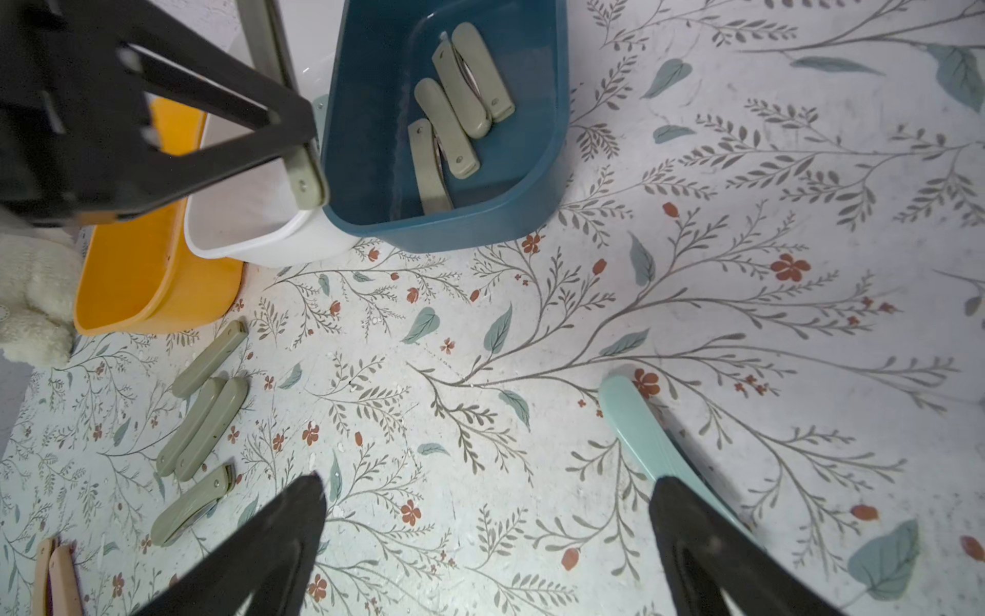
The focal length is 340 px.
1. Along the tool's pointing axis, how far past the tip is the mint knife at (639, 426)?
7.1 centimeters.
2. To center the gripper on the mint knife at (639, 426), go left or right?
Right.
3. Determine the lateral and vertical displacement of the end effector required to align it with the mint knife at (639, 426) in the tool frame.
7.8 centimeters right, then 4.6 centimeters down.
